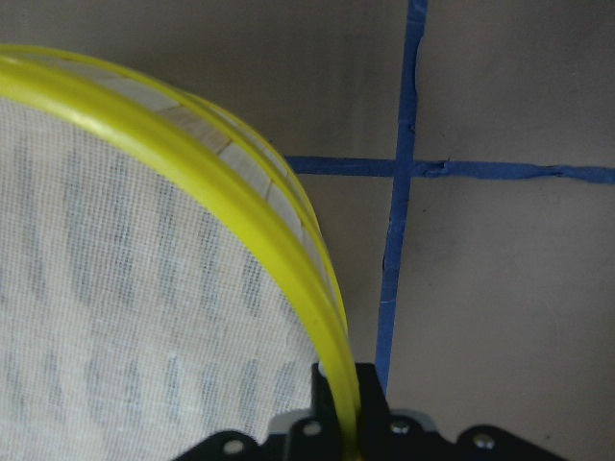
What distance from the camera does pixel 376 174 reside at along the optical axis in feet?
0.841

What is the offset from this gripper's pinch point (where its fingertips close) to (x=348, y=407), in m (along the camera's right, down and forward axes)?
(-0.001, -0.010, -0.036)

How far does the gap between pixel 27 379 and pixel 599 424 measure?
352 millimetres

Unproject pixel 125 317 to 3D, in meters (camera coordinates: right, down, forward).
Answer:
(-0.067, 0.032, 0.158)

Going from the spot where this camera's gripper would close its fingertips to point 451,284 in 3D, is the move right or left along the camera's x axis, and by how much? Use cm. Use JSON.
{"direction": "right", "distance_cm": 7.5}

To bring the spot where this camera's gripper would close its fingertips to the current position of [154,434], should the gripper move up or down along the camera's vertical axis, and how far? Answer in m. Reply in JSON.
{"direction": "down", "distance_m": 0.020}

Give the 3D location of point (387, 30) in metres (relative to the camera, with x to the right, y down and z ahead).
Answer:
(0.039, -0.104, 0.234)

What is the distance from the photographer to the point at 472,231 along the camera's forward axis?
26.8 cm

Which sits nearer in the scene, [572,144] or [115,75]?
[115,75]

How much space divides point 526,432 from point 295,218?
0.286 m

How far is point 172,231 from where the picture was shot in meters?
0.144

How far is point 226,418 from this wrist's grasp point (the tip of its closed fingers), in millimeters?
46

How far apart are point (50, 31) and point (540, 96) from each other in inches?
10.45

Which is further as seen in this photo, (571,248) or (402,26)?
(571,248)

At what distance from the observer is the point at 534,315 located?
28.5cm

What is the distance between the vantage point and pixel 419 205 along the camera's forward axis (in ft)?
0.861

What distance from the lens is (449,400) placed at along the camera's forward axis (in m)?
0.303

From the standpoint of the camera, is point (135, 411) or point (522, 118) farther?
point (522, 118)

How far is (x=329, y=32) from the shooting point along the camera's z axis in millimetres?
234

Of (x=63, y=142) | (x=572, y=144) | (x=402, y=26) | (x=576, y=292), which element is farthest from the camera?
(x=576, y=292)

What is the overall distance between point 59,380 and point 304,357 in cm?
9.6

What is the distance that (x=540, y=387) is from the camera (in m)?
0.302

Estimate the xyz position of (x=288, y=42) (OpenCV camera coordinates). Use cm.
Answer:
(-1.3, -9.8, 23.5)

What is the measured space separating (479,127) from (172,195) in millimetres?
183

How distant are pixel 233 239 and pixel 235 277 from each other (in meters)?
0.014

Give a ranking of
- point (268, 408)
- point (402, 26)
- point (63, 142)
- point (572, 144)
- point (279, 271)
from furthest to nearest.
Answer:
point (572, 144) → point (402, 26) → point (268, 408) → point (63, 142) → point (279, 271)

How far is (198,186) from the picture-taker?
0.312 feet
